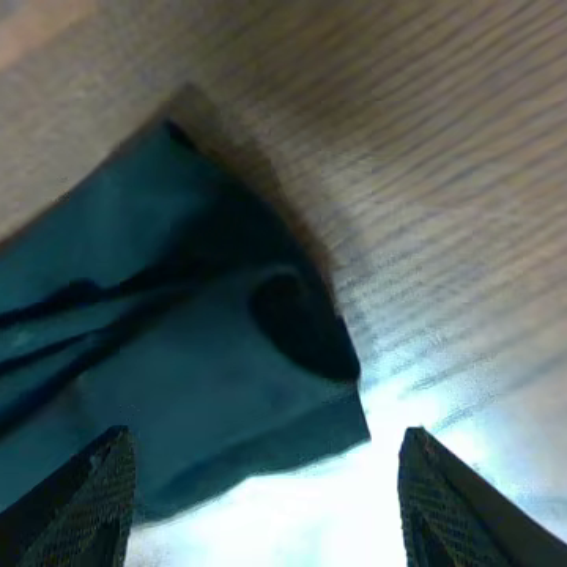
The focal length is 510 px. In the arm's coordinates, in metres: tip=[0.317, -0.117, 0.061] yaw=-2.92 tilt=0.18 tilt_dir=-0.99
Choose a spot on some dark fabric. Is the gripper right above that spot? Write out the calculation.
Dark fabric: pixel (147, 322)
Going straight down, the gripper lands at: (281, 335)
Gap right in the picture ≈ -0.043 m
Gap up in the picture ≈ 0.003 m
Picture right, in the arm's axes = (cos(yaw), sin(yaw)) = (cos(-2.92), sin(-2.92)) = (-0.976, -0.220)
Picture up, in the arm's axes = (-sin(yaw), cos(yaw)) = (0.220, -0.976)
Move = gap right × picture right + gap up × picture up = -0.043 × (-0.976, -0.220) + 0.003 × (0.220, -0.976) = (0.043, 0.007) m
Target = tip + move = (0.317, -0.117) + (0.043, 0.007) = (0.360, -0.110) m
Length of the move = √(0.043² + 0.007²) = 0.044 m
Lined up (within 0.02 m)? 0.044 ≥ 0.02, so no
